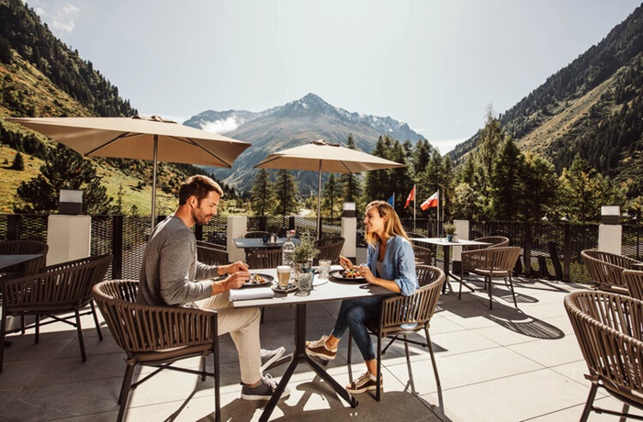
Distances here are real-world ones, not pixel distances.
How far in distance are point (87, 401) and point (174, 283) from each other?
127 centimetres

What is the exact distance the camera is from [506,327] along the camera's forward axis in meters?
4.11

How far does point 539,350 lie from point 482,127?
152 feet

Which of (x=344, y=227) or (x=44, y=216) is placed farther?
(x=344, y=227)

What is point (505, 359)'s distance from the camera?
3.20 m

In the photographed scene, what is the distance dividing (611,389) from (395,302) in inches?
47.9

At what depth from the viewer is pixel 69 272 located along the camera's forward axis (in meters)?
2.83

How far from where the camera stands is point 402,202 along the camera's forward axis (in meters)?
49.1

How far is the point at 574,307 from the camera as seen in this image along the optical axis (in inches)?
70.1

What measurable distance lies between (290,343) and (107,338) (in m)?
1.96

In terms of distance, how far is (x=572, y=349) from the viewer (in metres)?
3.45

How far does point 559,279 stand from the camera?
6.92m

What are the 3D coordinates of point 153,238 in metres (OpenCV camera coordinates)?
(-1.03, 0.17, 2.04)

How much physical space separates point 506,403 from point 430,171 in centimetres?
5159

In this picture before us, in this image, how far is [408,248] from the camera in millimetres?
2639

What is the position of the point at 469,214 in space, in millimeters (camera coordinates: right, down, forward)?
(18897, 410, 42406)

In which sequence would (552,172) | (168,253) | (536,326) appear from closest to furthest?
1. (168,253)
2. (536,326)
3. (552,172)

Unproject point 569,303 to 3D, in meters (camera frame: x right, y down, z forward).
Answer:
(1.40, 0.52, 1.87)

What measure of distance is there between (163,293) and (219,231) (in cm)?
740

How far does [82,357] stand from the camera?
301 cm

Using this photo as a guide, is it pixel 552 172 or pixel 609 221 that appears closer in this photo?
pixel 609 221

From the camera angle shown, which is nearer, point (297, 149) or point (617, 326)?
point (617, 326)

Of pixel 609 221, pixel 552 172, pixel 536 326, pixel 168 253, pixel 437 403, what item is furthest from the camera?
pixel 552 172
